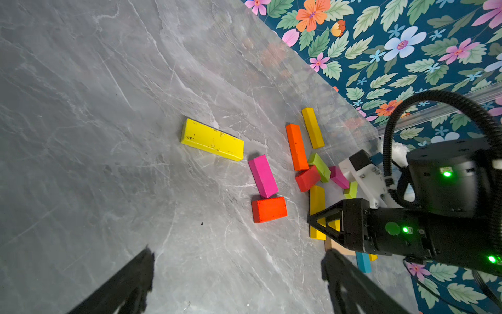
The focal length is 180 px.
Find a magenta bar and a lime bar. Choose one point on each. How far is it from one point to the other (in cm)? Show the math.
Magenta bar: pixel (262, 176), depth: about 27.0 cm
Lime bar: pixel (319, 167), depth: about 37.3 cm
Offset in the image plane: about 13.3 cm
Depth offset = 37.3 - 27.0 = 10.3 cm
Distance = sqrt(offset in the image plane^2 + depth offset^2) = sqrt(13.3^2 + 10.3^2) = 16.8 cm
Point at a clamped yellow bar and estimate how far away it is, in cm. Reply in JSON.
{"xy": [317, 201], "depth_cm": 33.7}
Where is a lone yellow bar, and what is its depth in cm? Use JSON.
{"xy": [212, 140], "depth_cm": 23.6}
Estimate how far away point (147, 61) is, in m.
0.226
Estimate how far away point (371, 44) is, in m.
0.469
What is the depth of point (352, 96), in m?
0.621
